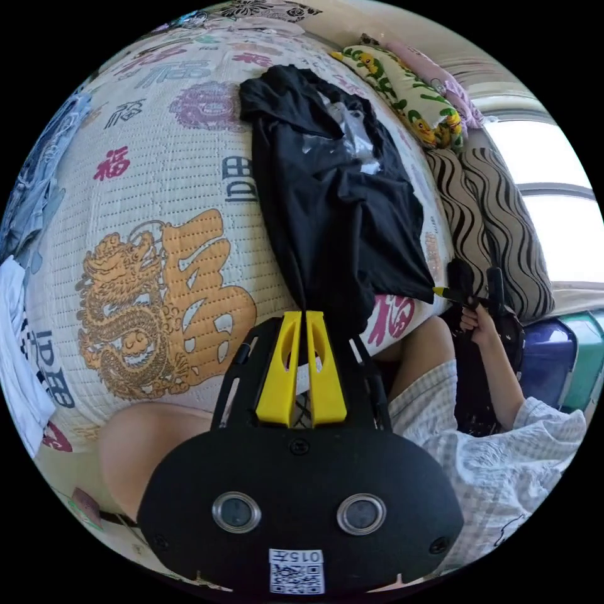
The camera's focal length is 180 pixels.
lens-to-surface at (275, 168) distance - 20 centimeters
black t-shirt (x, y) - (326, 207)
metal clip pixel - Not in the image
